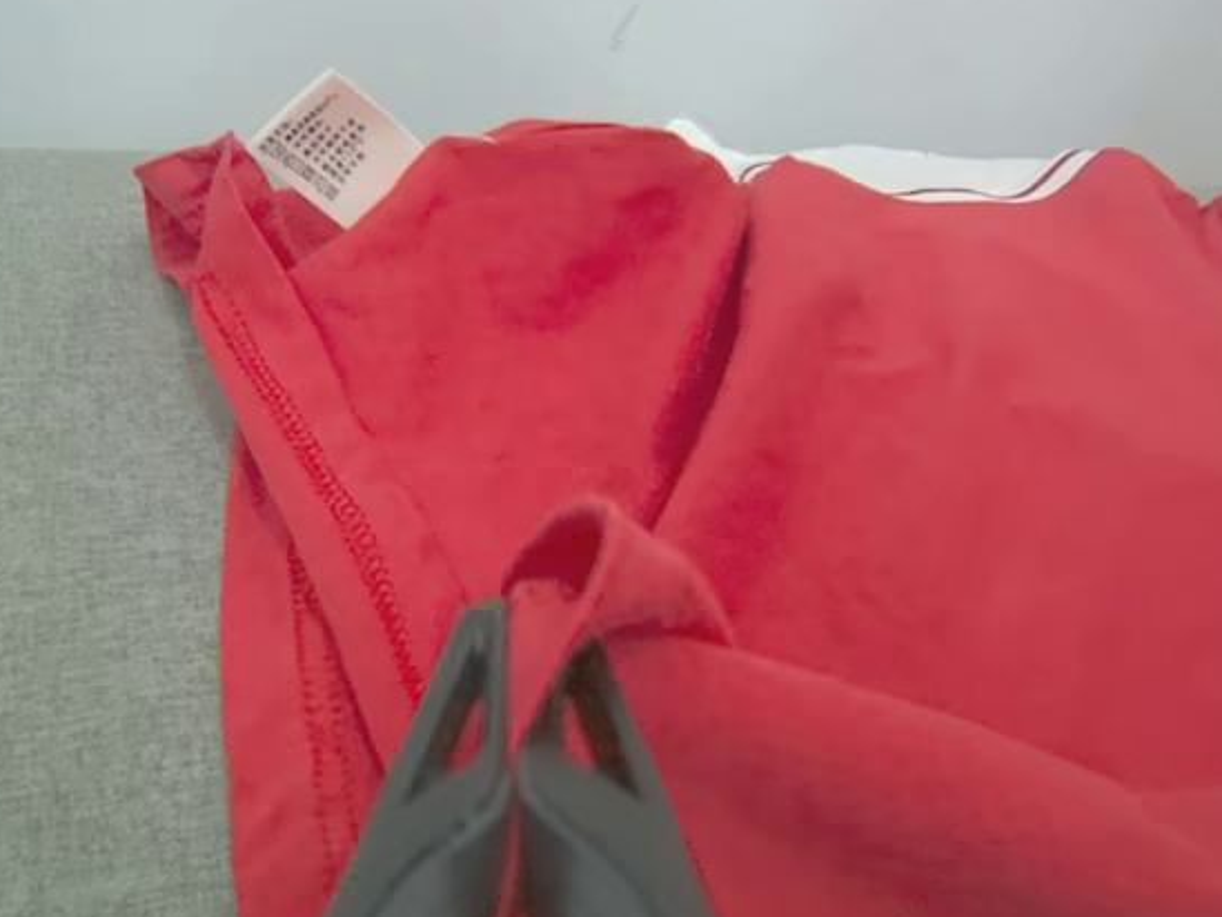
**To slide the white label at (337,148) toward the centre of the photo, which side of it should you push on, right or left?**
Left.

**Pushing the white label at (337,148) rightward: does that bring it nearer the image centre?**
Yes.

